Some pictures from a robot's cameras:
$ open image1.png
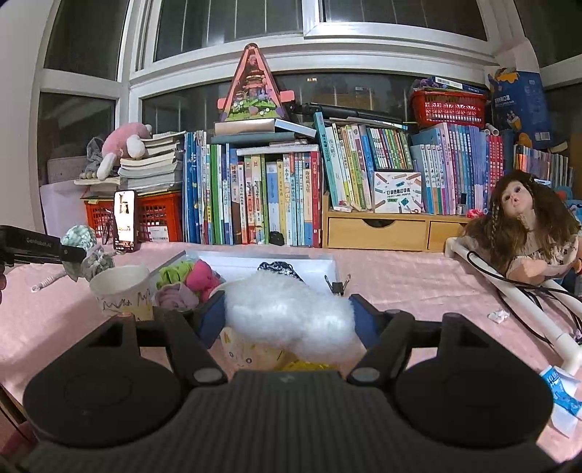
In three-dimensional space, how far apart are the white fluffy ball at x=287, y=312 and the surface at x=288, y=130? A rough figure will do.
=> Estimated: 583 millimetres.
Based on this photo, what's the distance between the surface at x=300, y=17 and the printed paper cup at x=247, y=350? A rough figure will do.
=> 1032 millimetres or so.
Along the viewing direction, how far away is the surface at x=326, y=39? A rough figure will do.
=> Close to 659 millimetres.
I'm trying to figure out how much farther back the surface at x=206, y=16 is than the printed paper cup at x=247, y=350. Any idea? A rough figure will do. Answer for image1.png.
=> It's 588 millimetres deeper.
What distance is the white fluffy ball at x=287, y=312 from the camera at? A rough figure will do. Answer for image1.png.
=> Around 117 millimetres.
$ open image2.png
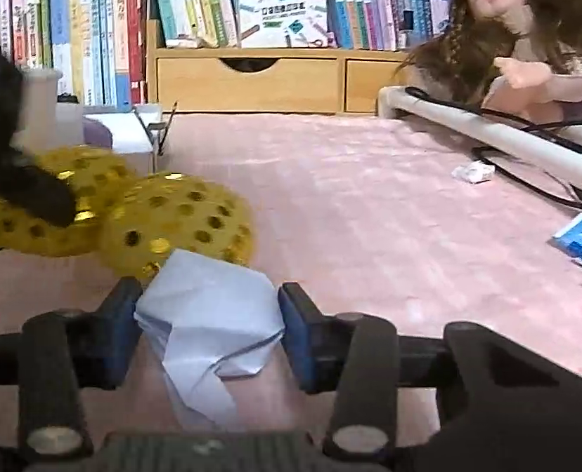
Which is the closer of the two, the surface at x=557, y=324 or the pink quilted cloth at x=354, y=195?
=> The surface at x=557, y=324 is in front.
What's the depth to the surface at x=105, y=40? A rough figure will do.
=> 642 millimetres or so.
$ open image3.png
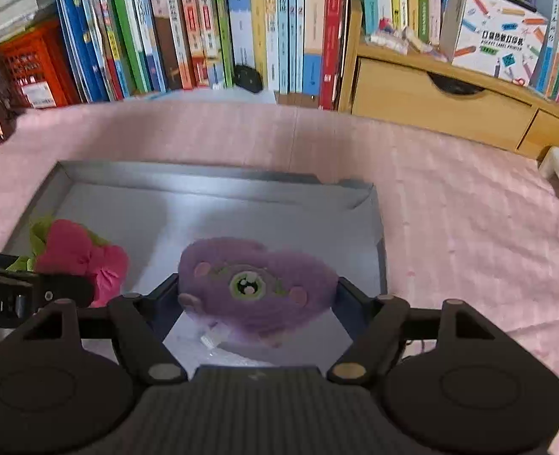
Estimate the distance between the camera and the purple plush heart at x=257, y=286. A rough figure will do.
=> The camera is 122 millimetres from the purple plush heart at x=257, y=286.
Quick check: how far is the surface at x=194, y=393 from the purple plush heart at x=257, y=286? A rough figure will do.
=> I'd say 72 millimetres.
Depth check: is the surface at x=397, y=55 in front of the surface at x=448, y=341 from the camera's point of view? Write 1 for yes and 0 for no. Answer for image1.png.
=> 0
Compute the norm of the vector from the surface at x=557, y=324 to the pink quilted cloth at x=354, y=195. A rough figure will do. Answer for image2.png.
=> Roughly 186 millimetres.
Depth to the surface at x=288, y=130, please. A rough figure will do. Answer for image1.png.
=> It's roughly 626 millimetres from the lens.
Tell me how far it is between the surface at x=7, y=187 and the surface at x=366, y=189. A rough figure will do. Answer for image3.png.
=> Looks like 399 millimetres.
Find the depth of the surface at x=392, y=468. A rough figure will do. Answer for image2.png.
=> Depth: 61 millimetres.
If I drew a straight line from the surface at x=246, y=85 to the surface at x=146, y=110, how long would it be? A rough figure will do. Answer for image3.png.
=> I get 136 millimetres.
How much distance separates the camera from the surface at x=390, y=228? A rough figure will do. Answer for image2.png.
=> Approximately 300 millimetres.
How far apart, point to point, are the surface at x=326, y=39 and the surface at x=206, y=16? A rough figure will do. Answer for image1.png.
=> Approximately 549 millimetres.
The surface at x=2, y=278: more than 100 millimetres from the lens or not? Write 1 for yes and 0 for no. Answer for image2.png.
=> 1
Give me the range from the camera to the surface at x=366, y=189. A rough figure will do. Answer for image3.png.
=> 250 millimetres from the camera.
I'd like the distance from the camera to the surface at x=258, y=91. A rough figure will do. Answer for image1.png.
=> The surface at x=258, y=91 sits about 680 millimetres away.
